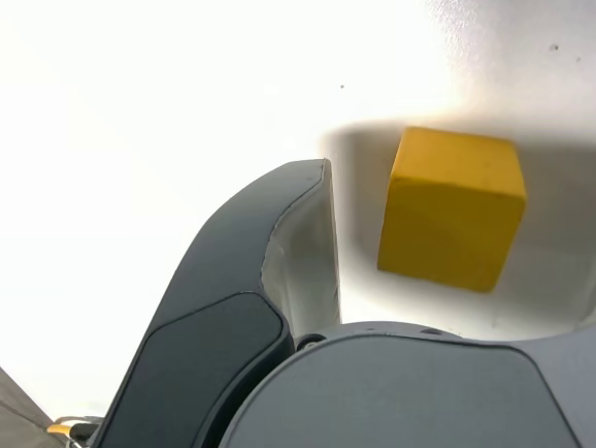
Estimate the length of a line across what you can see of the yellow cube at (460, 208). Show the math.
Physical size ≈ 3.8 cm
Edge pixels: (388, 193), (520, 221)
Apparent size = √((520 − 388)² + (221 − 193)²) = 135 px
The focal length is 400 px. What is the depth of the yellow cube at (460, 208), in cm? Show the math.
Distance from the camera = focal length × physical size / apparent size = 400 × 3.8 / 135 = 11.3 cm
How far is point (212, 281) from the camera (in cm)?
7.8
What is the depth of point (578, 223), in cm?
15.6
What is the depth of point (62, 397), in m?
0.39
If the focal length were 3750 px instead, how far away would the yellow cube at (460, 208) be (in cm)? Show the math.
Distance from the camera = focal length × physical size / apparent size = 3750 × 3.8 / 135 = 105.6 cm
